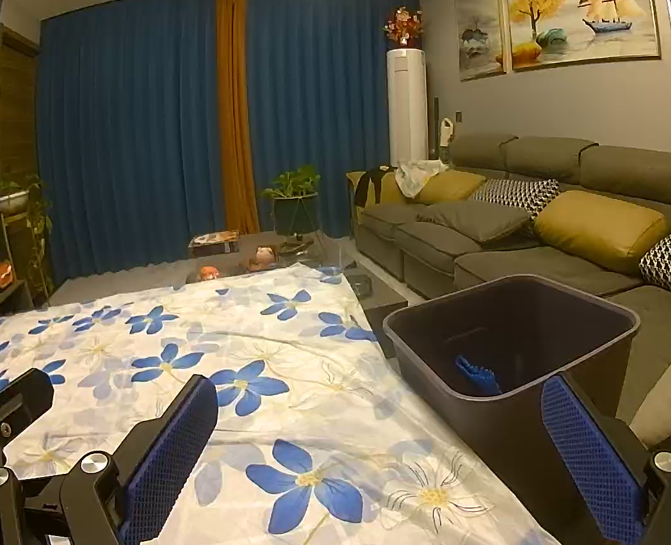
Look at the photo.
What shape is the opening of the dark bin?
A rounded rectangle
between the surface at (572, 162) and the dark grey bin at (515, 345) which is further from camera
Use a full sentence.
Of the surface at (572, 162) and the dark grey bin at (515, 345), the one sitting further away is the surface at (572, 162).
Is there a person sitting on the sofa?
No, nobody is sitting there
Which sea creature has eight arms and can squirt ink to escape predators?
An octopus
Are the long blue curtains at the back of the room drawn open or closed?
The blue curtains are drawn closed.
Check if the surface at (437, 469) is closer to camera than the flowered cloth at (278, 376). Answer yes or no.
Yes.
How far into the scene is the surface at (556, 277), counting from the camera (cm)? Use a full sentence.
From where the picture was taken, the surface at (556, 277) is about 134.5 centimetres away.
